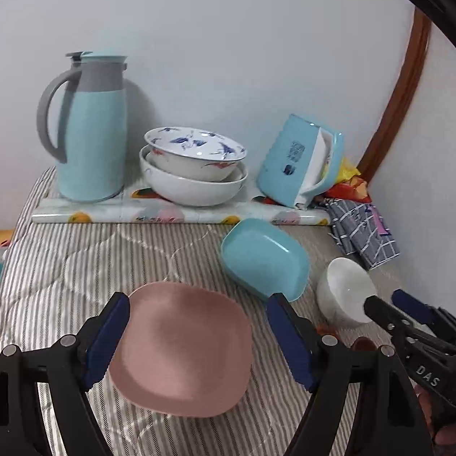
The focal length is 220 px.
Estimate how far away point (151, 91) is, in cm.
35.1
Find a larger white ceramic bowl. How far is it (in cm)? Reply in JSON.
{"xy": [183, 191], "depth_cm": 32.3}
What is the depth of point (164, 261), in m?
0.30
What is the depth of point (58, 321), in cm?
20.7
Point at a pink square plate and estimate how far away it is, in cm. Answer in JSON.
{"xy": [183, 359], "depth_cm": 21.5}
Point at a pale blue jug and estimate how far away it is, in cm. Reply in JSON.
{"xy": [88, 150], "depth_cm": 27.9}
